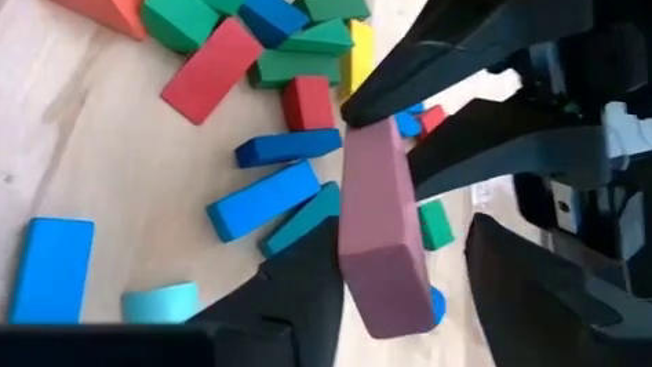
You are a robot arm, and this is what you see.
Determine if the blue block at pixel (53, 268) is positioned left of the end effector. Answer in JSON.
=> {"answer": true}
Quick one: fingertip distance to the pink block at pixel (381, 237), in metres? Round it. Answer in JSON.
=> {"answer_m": 0.02}
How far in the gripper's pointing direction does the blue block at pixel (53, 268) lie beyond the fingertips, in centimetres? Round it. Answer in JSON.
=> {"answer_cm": 7}
